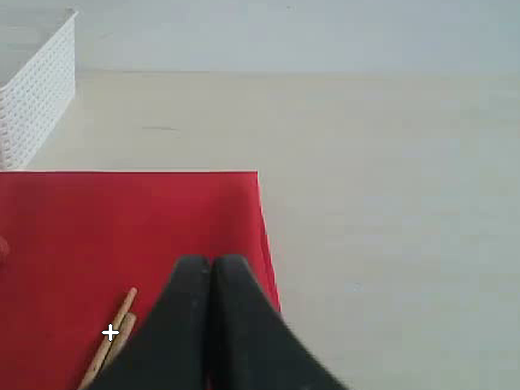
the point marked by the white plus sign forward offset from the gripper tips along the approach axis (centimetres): 18.7
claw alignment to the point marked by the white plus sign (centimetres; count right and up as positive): [-5.6, -15.8]
